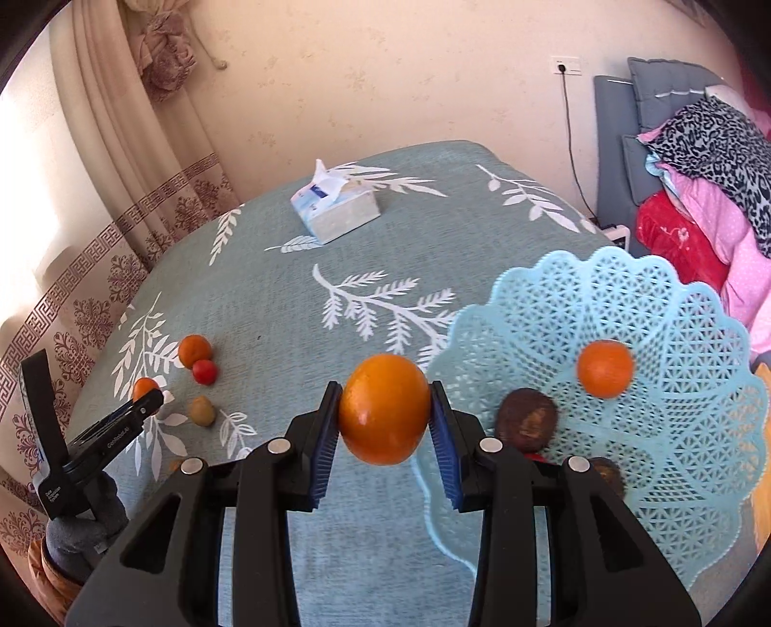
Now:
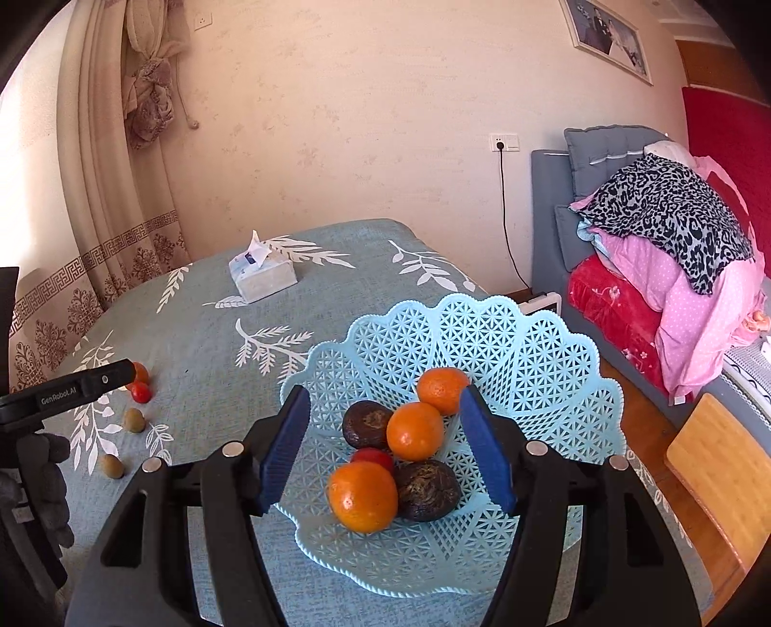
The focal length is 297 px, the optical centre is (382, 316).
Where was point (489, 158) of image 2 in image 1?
[551, 80]
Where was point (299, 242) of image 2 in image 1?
[370, 169]
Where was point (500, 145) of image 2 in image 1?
[561, 67]
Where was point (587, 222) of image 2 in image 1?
[655, 156]
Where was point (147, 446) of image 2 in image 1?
[223, 443]
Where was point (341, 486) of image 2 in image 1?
hidden
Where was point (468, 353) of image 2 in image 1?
[618, 319]
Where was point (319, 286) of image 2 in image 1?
[411, 219]
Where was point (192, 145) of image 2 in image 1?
[222, 86]
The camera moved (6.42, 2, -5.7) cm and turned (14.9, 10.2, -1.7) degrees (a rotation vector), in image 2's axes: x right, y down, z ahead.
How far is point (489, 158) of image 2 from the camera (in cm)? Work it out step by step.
Match in image 1: (551, 80)
Lens distortion: too large to triangulate
Estimated depth ≈ 120.2 cm
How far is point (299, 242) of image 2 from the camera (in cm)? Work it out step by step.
Match in image 1: (370, 169)
Lens distortion: too large to triangulate
Estimated depth ≈ 58.7 cm
